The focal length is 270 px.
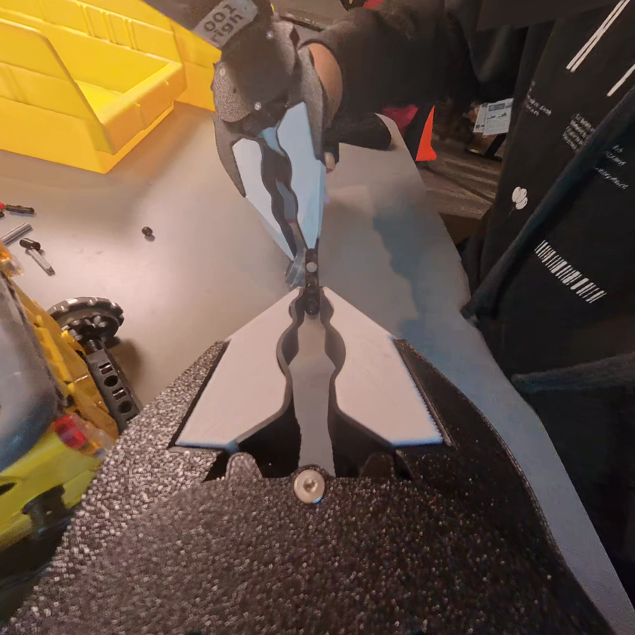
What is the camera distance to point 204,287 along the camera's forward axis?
8.45 inches

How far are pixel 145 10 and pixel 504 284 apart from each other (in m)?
0.488

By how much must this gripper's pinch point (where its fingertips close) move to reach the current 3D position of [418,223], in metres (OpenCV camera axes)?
(0.134, -0.109, 0.198)

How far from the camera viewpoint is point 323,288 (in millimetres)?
141

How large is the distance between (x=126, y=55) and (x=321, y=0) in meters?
0.930

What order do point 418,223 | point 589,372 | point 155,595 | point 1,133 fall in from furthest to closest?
point 418,223 → point 1,133 → point 589,372 → point 155,595

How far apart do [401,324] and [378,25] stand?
28.0 centimetres

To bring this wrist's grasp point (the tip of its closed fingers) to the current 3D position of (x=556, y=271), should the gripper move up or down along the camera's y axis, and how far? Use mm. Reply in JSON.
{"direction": "up", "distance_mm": 19}

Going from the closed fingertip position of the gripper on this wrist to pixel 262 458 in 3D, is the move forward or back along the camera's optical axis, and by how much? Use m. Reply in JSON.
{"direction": "back", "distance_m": 0.078}

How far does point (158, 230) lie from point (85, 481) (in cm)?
21.9

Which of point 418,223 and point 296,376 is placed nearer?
point 296,376

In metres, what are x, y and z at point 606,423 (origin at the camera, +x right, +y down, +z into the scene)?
(0.195, 0.072, 0.180)

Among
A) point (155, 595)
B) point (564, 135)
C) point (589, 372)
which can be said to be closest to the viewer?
point (155, 595)

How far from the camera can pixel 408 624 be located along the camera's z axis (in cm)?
3.7

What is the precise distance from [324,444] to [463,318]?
0.189m

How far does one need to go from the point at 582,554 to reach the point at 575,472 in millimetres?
50

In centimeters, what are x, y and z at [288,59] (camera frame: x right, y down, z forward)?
(-1.9, -17.3, 17.8)

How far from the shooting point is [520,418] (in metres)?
0.213

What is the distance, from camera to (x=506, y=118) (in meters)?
1.636

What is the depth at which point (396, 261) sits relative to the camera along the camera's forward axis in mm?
294

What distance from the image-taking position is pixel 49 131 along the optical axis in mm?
229

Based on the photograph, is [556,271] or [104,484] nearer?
[104,484]

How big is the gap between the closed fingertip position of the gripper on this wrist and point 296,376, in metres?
0.069

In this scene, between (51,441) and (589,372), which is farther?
(589,372)

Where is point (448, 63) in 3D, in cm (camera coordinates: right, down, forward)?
(13.6, -26.4, 27.8)

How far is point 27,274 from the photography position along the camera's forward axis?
185mm

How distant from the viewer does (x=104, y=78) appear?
346 millimetres
